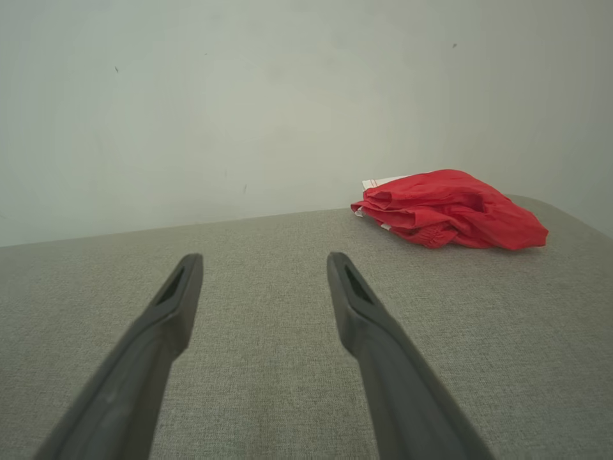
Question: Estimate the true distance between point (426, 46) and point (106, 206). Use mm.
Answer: 632 millimeters

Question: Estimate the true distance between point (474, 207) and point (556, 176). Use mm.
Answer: 407 millimeters

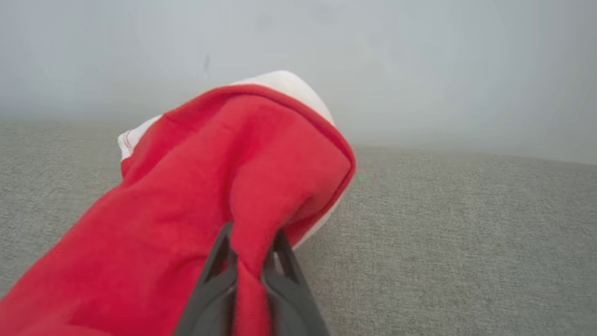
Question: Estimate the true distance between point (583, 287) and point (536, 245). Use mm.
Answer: 27 millimeters

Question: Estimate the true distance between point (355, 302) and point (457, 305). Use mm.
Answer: 45 millimeters

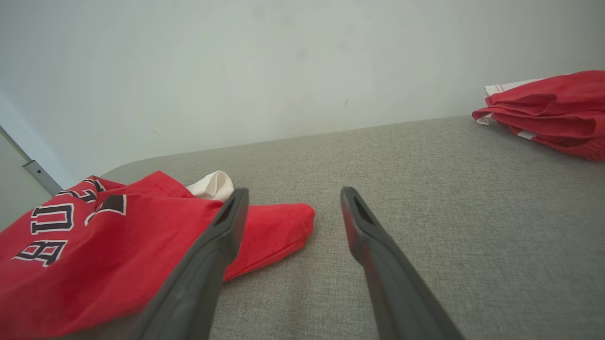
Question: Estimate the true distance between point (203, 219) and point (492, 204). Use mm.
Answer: 224 millimeters

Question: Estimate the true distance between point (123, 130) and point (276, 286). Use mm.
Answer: 743 millimeters

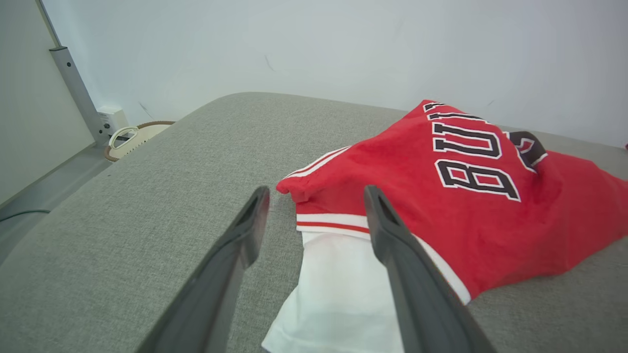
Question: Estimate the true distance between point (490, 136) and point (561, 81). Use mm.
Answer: 515 millimeters

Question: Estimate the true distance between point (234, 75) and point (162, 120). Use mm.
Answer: 299 millimeters

